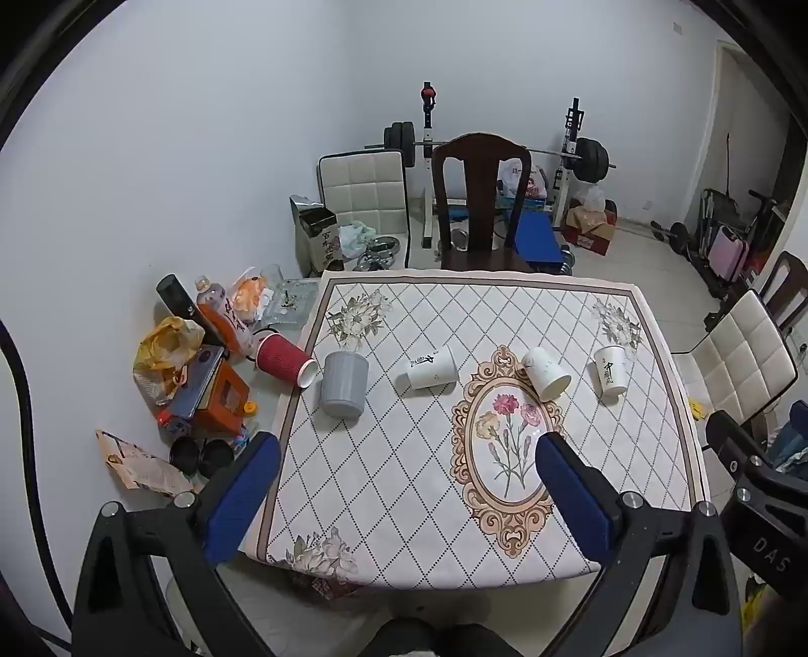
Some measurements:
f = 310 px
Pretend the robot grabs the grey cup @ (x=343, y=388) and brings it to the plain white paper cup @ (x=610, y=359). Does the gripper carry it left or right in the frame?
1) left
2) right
2) right

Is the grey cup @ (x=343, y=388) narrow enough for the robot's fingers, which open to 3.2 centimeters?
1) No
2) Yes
1) No

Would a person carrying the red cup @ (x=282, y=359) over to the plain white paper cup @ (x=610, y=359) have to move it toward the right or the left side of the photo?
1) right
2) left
1) right

